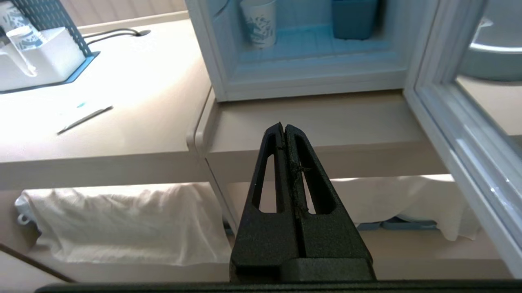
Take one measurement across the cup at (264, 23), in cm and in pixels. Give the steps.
True size ≈ 6.0 cm
Endpoints: (246, 24), (275, 23)
Size in pixels = √((275 - 246)² + (24 - 23)²) = 29 px
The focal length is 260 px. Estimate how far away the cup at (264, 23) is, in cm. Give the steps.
Depth = focal length × true size / size in pixels = 260 × 6.0 / 29 = 53.8 cm
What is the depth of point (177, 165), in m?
0.49
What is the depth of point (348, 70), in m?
0.47
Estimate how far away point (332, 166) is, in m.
0.46
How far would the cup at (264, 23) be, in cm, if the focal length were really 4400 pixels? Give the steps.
Depth = focal length × true size / size in pixels = 4400 × 6.0 / 29 = 910.3 cm
